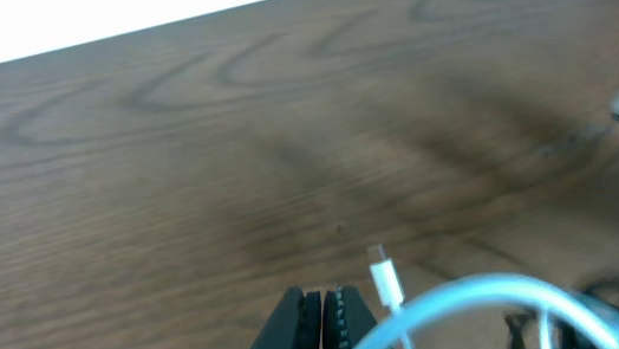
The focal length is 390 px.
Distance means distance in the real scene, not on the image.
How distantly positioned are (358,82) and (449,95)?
0.095 m

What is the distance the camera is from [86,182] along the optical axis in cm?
33.7

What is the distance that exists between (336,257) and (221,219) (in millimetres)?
100

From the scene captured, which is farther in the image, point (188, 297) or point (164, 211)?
point (164, 211)

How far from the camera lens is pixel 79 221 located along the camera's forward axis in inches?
12.61

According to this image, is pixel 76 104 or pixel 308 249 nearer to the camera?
pixel 308 249

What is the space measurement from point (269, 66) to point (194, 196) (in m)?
0.163

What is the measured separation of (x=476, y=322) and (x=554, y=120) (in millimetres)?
228

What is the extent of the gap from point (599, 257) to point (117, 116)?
449 millimetres

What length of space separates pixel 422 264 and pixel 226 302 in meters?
0.155

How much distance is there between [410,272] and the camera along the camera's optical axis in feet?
0.990

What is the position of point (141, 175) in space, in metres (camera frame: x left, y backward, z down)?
(0.148, -0.342, 0.001)

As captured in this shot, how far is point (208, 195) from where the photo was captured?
333mm

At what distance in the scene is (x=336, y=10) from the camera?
45.6 centimetres

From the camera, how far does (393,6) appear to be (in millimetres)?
461

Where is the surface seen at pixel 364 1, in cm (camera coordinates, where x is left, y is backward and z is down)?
(-6.7, -46.4, -21.1)

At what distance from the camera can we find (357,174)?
0.345 metres

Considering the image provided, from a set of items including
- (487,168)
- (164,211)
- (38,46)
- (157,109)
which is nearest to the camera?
(164,211)

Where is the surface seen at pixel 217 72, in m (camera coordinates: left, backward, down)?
(0.095, -0.403, -0.106)

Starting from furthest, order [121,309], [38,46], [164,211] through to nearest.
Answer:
[38,46] → [164,211] → [121,309]

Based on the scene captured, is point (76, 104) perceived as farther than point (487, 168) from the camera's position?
Yes

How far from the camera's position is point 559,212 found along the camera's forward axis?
328mm

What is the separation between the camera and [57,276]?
0.298m
